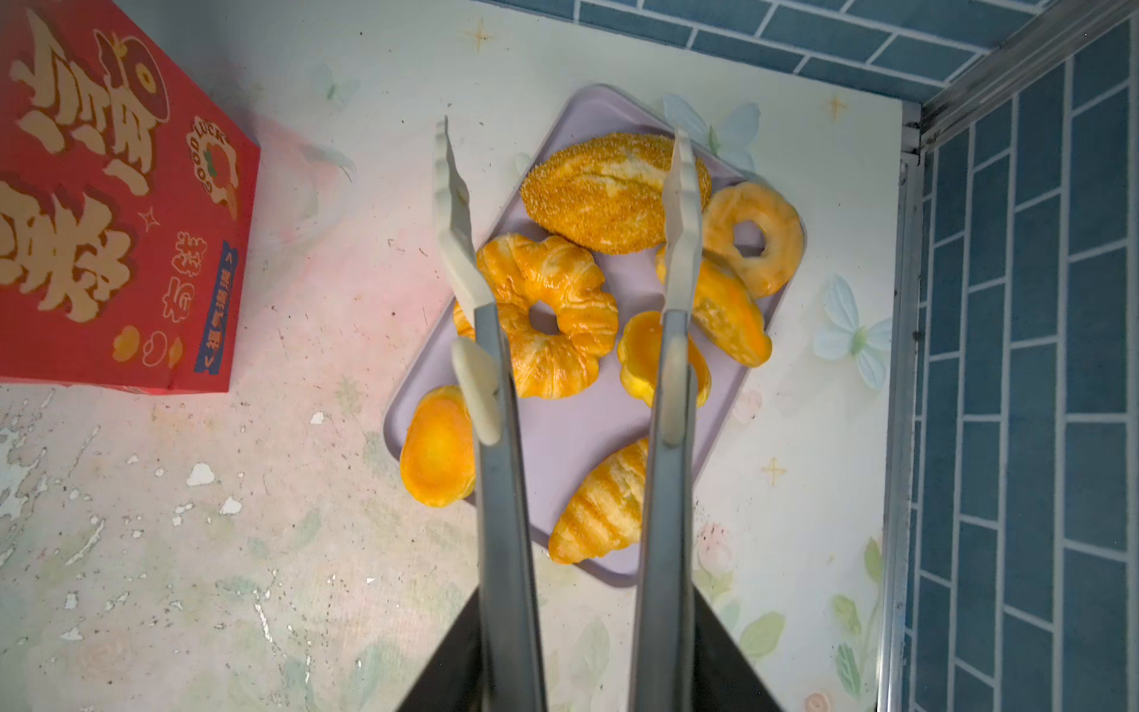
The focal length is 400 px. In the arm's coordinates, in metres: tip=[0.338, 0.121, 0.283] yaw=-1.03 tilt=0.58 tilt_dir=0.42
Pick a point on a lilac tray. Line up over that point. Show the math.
Lilac tray: at (573, 432)
Going straight down, the gripper lands at: (552, 468)
Error right in the picture ≈ 0.020 m
Error up in the picture ≈ 0.030 m
Picture right, in the arm's axes = (cos(yaw), sin(yaw)) = (cos(-1.03), sin(-1.03)) = (0.515, -0.857)
Picture up, in the arm's axes = (-sin(yaw), cos(yaw)) = (0.857, 0.515)
Move = error right * picture right + error up * picture up = 0.020 * (0.515, -0.857) + 0.030 * (0.857, 0.515) = (0.036, -0.002) m
Goal = tip + move = (0.338, 0.121) + (0.036, -0.002) = (0.374, 0.119) m
Length of the move = sqrt(0.036^2 + (-0.002)^2) = 0.036 m
Already lined up (within 0.02 m)? 0.036 >= 0.02, so no
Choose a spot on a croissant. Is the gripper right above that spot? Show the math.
Croissant: at (601, 505)
Going straight down, the gripper lands at: (552, 468)
Error right in the picture ≈ 0.039 m
Error up in the picture ≈ -0.023 m
Picture right, in the arm's axes = (cos(yaw), sin(yaw)) = (cos(-1.03), sin(-1.03)) = (0.515, -0.857)
Picture up, in the arm's axes = (-sin(yaw), cos(yaw)) = (0.857, 0.515)
Move = error right * picture right + error up * picture up = 0.039 * (0.515, -0.857) + (-0.023) * (0.857, 0.515) = (0.000, -0.045) m
Goal = tip + move = (0.338, 0.121) + (0.000, -0.045) = (0.338, 0.076) m
Length of the move = sqrt(0.000^2 + (-0.045)^2) = 0.045 m
Lined up (within 0.02 m)? 0.045 >= 0.02, so no
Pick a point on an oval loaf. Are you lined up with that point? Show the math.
Oval loaf: at (610, 191)
Going straight down, the gripper lands at: (552, 468)
Error right in the picture ≈ 0.047 m
Error up in the picture ≈ 0.213 m
Picture right, in the arm's axes = (cos(yaw), sin(yaw)) = (cos(-1.03), sin(-1.03)) = (0.515, -0.857)
Picture up, in the arm's axes = (-sin(yaw), cos(yaw)) = (0.857, 0.515)
Move = error right * picture right + error up * picture up = 0.047 * (0.515, -0.857) + 0.213 * (0.857, 0.515) = (0.207, 0.069) m
Goal = tip + move = (0.338, 0.121) + (0.207, 0.069) = (0.545, 0.190) m
Length of the move = sqrt(0.207^2 + 0.069^2) = 0.218 m
Lined up (within 0.02 m)? 0.218 >= 0.02, so no
